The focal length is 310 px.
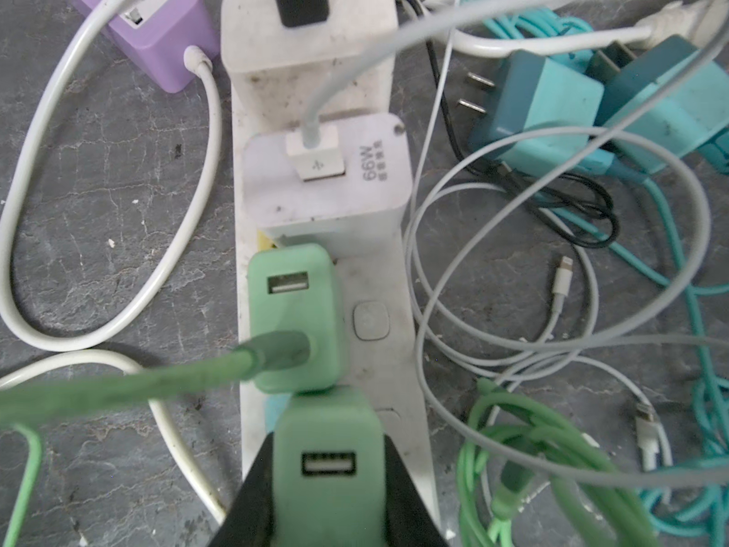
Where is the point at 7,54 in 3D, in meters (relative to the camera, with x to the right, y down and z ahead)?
(-0.247, -0.143, 0.186)

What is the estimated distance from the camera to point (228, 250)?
0.17 meters

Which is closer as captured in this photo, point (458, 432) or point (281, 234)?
point (281, 234)

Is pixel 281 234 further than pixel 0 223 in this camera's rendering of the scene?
No

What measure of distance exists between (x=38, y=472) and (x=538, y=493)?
250 mm

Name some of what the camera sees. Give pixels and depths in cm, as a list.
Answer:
- mint-green charger plug (327, 436): 7.0 cm
- purple power strip (160, 42): 16.0 cm

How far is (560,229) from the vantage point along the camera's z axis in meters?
0.17

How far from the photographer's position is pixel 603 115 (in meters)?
0.16

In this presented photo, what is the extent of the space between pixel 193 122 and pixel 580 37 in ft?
0.71

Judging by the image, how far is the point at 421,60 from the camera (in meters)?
0.19

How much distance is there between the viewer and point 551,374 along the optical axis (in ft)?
0.54

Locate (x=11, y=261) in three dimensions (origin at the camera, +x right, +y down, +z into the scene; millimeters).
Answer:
(-211, -7, 160)

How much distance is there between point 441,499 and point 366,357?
80 millimetres

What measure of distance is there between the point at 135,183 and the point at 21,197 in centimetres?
6.8

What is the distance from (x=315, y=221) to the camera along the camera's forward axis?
0.09 metres

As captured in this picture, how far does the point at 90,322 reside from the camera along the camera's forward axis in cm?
15.6

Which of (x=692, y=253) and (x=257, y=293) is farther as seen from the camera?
(x=692, y=253)

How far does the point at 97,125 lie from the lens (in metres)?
0.18
